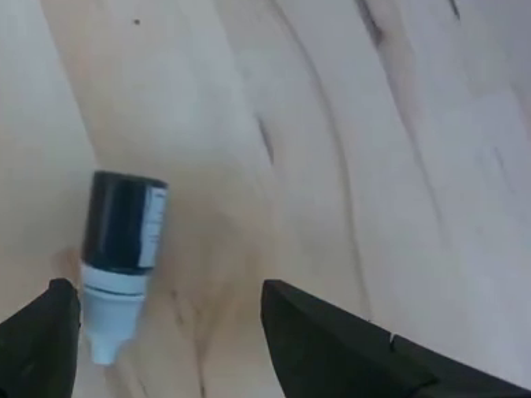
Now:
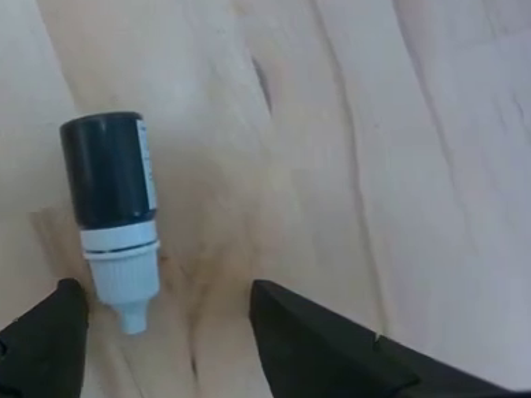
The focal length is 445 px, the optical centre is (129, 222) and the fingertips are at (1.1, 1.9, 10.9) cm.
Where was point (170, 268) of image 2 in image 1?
[180, 303]
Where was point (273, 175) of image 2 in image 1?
[274, 222]
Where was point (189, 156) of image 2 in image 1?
[199, 203]
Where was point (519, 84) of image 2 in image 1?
[499, 140]
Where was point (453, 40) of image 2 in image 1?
[439, 99]
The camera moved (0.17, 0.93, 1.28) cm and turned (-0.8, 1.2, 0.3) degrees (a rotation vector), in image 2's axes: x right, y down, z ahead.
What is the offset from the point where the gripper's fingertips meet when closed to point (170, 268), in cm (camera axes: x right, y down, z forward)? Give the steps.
In image 1: (180, 303)
Lens distortion: small
Without the rotation = (180, 303) rotated by (0.8, -1.2, -0.3) degrees = (171, 296)
Shift in y = 296 − 268 = 28 px
Pixels from centre = 296 − 222 = 74 px
Depth = (focal length × move down − pixels from centre × move ahead) / shift = (445 × 0.93 − 74 × 1.28) / 28 = (413.85 − 94.72) / 28 = 319.13 / 28 = 11.4 cm
Right of the camera = (x − centre x) × depth / focal length = (170 − 129) × 11.4 / 445 = 1.1 cm
Down from the camera = (y − centre y) × depth / focal length = (268 − 222) × 11.4 / 445 = 1.2 cm
Offset = (right, down, depth) − fingertips = (1.1, 1.2, 11.4) − (1.1, 1.9, 10.9) = (0.0, -0.7, 0.5) cm
If I closed now, would that point be between the fingertips? maybe
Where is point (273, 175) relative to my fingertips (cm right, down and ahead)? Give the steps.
In image 1: (274, 222)
Lens distortion: small
Without the rotation = (274, 222) rotated by (0.8, -1.2, -0.3) degrees = (264, 215)
Shift in y = 215 − 175 = 40 px
Pixels from centre = 215 − 222 = -7 px
Depth = (focal length × move down − pixels from centre × move ahead) / shift = (445 × 0.93 − (-7) × 1.28) / 40 = (413.85 − (-8.96)) / 40 = 422.81 / 40 = 10.6 cm
Right of the camera = (x − centre x) × depth / focal length = (273 − 129) × 10.6 / 445 = 3.4 cm
Down from the camera = (y − centre y) × depth / focal length = (175 − 222) × 10.6 / 445 = -1.1 cm
Offset = (right, down, depth) − fingertips = (3.4, -1.1, 10.6) − (1.1, 1.9, 10.9) = (2.3, -3.0, -0.3) cm
If I closed now, would that point be between the fingertips? no
